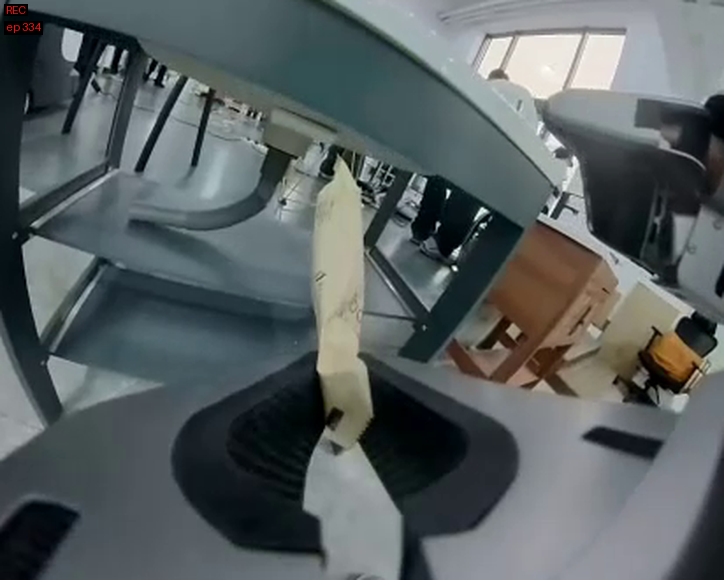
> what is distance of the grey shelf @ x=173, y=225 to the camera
332 mm
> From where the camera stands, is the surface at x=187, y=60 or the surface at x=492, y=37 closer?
the surface at x=187, y=60
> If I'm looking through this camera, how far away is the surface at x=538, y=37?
3222 mm
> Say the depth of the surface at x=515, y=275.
902 mm
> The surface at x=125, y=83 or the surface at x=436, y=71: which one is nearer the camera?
the surface at x=436, y=71
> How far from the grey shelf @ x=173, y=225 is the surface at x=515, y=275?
1014 mm
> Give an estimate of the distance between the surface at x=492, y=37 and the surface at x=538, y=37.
1131 mm
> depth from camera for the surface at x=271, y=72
141 mm
